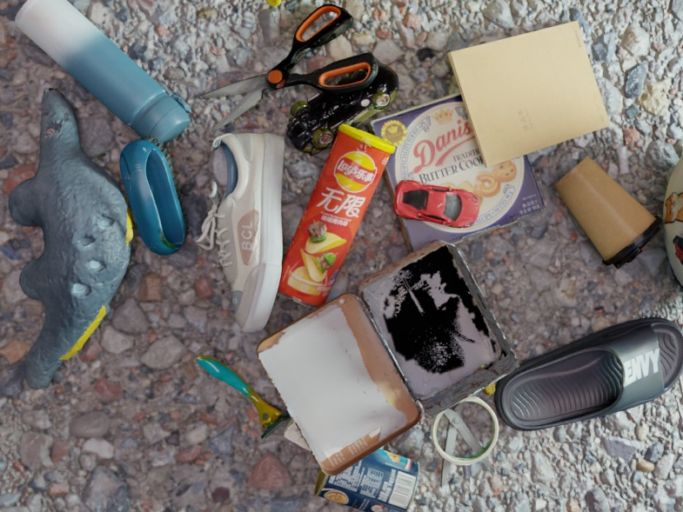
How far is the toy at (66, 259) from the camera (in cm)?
92.8
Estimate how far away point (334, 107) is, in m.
0.98
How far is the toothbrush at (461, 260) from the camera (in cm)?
101.6
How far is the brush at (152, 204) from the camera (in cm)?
92.7
